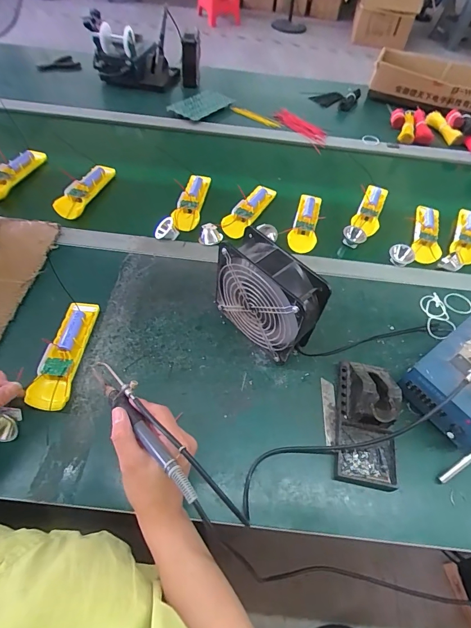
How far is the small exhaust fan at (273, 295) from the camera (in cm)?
49.9
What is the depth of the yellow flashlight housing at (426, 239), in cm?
69.6
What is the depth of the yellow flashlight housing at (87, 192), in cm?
71.7
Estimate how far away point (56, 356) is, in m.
0.48
